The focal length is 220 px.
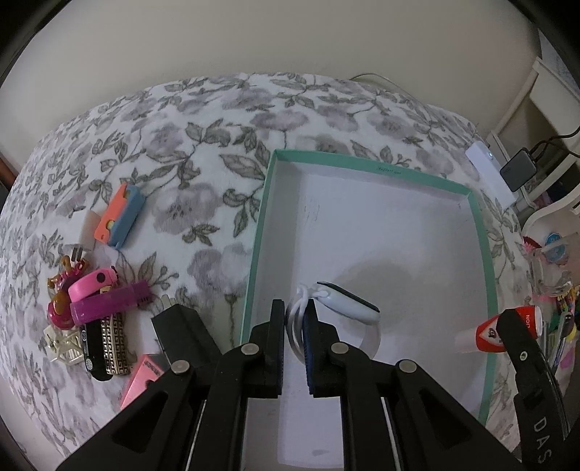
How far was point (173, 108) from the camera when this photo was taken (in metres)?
0.266

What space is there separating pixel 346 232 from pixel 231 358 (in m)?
0.150

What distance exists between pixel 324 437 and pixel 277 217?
0.643 feet

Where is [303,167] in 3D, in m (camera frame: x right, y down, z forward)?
(0.015, -0.079, 0.208)

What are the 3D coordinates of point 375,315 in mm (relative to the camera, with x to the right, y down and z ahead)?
(45, 35, 106)

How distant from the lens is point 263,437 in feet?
0.426

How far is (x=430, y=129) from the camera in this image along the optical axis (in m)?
0.271

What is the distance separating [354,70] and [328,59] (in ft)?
0.176

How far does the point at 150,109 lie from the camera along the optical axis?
272 millimetres

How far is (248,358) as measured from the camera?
7.5 cm

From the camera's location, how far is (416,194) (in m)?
0.212

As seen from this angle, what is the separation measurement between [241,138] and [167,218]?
0.124 metres

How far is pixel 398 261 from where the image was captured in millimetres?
185

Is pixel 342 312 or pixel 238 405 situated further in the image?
pixel 342 312

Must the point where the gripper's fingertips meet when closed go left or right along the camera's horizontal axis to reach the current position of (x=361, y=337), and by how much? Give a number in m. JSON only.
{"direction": "right", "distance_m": 0.058}

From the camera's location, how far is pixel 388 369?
0.068 metres

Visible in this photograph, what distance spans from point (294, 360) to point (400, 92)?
1.506 feet

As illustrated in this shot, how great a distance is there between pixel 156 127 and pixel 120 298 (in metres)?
0.249

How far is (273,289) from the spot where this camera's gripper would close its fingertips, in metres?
0.046

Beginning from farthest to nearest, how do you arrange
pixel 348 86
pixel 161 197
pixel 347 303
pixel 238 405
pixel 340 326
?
1. pixel 348 86
2. pixel 161 197
3. pixel 340 326
4. pixel 347 303
5. pixel 238 405

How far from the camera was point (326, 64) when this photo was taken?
303 mm

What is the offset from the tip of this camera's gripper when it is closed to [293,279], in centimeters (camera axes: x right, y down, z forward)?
(0.3, -1.1, 4.8)

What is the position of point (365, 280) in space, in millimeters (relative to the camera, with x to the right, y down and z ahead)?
(65, 27, 179)

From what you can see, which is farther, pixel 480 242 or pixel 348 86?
pixel 348 86

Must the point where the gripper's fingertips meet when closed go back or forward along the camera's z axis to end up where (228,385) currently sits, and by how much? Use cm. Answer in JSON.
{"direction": "back", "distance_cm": 7.0}

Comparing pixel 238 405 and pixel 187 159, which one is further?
pixel 187 159

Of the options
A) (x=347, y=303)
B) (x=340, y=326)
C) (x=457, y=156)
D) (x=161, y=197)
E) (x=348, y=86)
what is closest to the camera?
(x=347, y=303)
